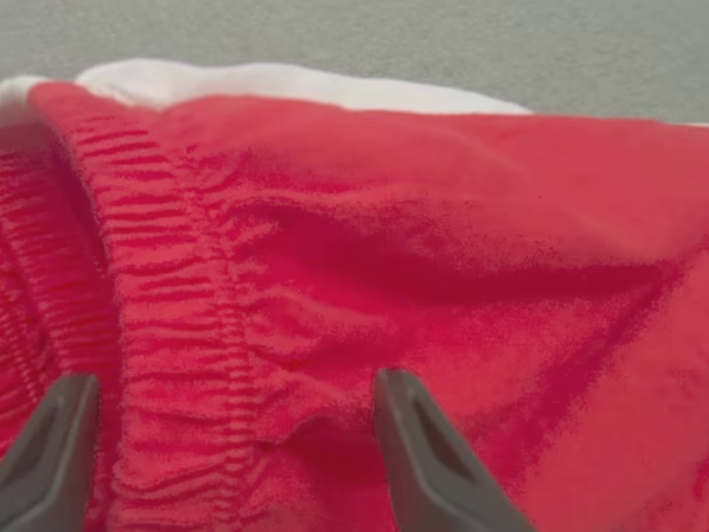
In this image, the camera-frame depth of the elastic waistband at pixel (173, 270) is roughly 101 millimeters.
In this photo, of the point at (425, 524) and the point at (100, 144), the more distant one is the point at (100, 144).
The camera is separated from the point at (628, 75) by 309 millimeters.
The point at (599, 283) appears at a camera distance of 144 millimeters.
